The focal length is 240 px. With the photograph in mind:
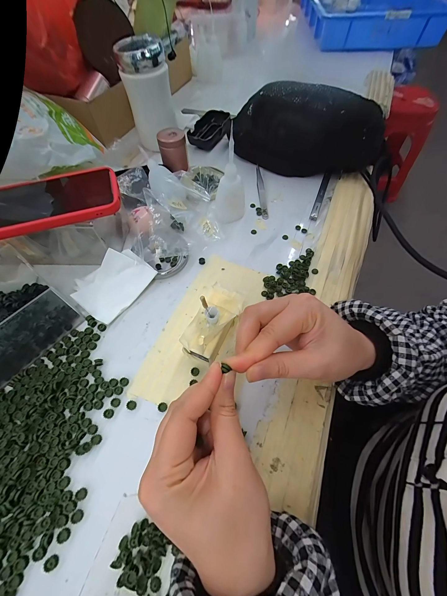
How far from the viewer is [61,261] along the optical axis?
1.063 feet

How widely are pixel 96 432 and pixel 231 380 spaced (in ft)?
0.513

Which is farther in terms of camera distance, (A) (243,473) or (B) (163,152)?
(B) (163,152)

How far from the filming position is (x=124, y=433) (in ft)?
0.751

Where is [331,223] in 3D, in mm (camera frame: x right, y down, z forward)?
(161, -110, 353)

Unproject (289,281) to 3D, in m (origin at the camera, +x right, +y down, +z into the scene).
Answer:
(0.086, -0.022, 0.309)

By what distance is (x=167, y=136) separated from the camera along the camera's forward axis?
375mm

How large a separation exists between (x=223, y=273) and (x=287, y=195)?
19.1 centimetres

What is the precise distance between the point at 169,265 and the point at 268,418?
224 millimetres

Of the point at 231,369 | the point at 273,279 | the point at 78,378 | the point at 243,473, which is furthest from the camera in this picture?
the point at 273,279

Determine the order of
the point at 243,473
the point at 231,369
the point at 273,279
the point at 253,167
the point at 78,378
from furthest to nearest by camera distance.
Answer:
the point at 253,167
the point at 273,279
the point at 78,378
the point at 231,369
the point at 243,473

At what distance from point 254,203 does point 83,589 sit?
45.3 centimetres

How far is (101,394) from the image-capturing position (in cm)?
24.2

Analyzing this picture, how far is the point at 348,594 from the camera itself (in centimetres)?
32.9

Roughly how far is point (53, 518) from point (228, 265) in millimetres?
299

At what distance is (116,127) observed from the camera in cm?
45.6

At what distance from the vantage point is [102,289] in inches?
11.57

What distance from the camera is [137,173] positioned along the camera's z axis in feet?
1.210

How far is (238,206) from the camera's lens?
35.0 centimetres

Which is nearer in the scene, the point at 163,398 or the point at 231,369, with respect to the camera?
the point at 231,369

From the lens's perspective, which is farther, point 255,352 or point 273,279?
point 273,279

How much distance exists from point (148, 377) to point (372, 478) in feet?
0.934

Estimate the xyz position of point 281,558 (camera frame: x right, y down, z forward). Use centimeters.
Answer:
(3.7, 16.6, 15.1)
